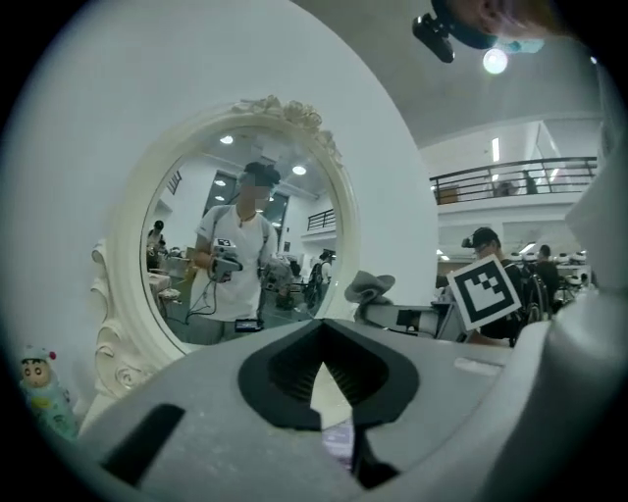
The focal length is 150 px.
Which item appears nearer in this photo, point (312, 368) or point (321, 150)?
point (312, 368)

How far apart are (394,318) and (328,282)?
27.0cm

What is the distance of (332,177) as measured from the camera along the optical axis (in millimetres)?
400

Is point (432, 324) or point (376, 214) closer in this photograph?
point (432, 324)

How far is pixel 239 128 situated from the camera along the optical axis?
0.826 ft

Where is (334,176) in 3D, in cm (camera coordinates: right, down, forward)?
(4.8, -20.8, 39.5)

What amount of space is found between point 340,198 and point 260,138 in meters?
0.27

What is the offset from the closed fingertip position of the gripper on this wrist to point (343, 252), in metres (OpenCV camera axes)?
(0.071, -0.046, 0.320)

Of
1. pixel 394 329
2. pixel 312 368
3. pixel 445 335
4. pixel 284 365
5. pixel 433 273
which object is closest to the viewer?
pixel 284 365

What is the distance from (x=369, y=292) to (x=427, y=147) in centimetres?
520.4

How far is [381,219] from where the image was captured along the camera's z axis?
531 millimetres

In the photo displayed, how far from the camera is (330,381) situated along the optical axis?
36.3cm

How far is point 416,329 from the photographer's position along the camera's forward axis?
5.67 inches

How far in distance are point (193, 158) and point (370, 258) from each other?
54.5cm

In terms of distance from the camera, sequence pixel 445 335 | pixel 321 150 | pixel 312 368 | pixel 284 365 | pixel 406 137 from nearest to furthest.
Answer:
pixel 284 365 < pixel 312 368 < pixel 445 335 < pixel 321 150 < pixel 406 137

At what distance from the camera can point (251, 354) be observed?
6.1cm

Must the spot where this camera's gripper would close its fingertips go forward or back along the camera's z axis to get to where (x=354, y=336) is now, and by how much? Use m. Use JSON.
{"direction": "back", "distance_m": 0.031}

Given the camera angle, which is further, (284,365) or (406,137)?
(406,137)

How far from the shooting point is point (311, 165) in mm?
382

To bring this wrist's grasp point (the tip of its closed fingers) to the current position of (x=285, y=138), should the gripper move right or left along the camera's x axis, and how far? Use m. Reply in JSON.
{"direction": "left", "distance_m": 0.091}

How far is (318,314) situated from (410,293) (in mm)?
647

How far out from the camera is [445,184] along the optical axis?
9.405 ft

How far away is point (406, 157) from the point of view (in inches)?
32.54

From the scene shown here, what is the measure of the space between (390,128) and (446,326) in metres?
1.05

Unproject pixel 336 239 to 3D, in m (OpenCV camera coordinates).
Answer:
(0.057, -0.031, 0.441)

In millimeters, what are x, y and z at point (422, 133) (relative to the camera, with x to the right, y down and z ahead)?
(2886, -3198, 2930)

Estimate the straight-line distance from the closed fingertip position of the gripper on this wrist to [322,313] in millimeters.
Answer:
317
